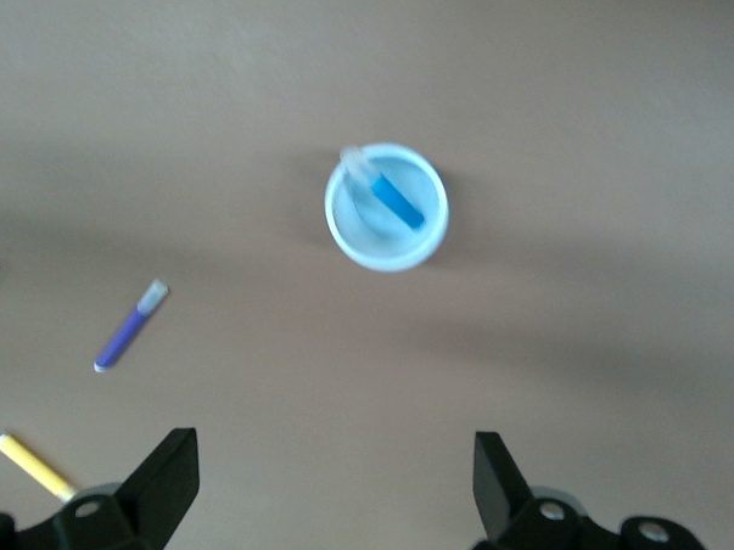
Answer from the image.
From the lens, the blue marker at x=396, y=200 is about 14.4 in away.
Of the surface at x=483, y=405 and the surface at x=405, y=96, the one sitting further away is the surface at x=483, y=405.
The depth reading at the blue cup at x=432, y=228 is 14.8 in.
